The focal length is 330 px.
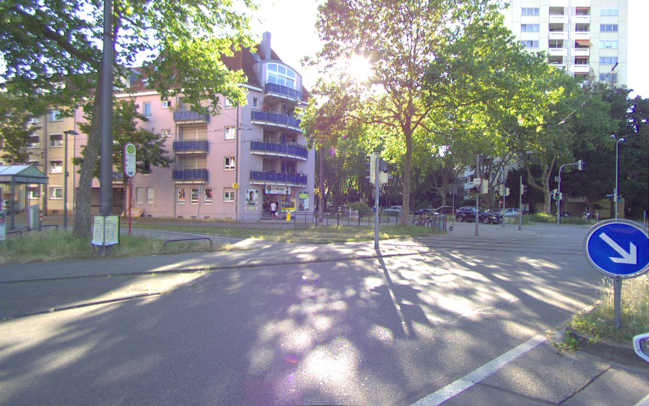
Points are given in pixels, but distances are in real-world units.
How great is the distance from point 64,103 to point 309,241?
40.1ft

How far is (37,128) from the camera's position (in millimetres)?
37313

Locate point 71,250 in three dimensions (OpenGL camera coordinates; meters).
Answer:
(-7.65, -1.29, -9.97)

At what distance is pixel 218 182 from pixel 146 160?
629cm

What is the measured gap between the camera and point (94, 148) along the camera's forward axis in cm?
1240

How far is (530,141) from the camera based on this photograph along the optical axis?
38.1m

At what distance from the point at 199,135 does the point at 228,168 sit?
16.2ft

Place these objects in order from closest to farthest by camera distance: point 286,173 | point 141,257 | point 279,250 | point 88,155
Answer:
point 141,257, point 279,250, point 88,155, point 286,173

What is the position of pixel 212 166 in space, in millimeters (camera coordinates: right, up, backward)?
(-10735, 3524, -31305)

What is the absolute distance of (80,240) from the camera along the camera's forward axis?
11206 millimetres

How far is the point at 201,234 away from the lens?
47.3ft

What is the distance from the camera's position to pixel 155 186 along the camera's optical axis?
108 feet

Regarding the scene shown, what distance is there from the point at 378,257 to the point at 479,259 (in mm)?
3000

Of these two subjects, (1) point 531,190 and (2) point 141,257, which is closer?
(2) point 141,257

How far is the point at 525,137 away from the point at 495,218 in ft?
47.1

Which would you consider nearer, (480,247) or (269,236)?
(480,247)

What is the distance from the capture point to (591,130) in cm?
3960

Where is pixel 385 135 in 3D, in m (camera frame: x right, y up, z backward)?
(3.90, 4.47, -22.18)

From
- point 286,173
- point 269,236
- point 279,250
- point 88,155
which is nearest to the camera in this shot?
point 279,250

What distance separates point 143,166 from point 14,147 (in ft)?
58.3

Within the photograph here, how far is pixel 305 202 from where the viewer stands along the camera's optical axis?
3616 cm

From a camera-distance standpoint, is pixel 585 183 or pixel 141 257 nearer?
pixel 141 257

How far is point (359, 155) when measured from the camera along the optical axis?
143ft
